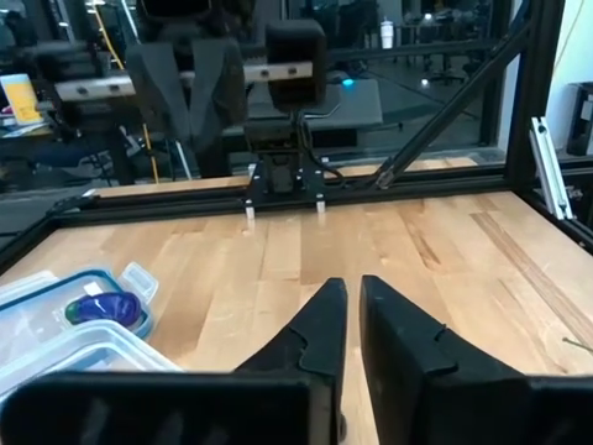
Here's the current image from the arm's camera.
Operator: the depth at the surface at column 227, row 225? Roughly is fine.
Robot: 59 cm.
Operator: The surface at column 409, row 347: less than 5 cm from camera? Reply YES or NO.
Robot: NO.
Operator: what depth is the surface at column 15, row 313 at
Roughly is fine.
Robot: 43 cm.
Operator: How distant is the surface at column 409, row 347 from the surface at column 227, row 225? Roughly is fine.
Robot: 54 cm.
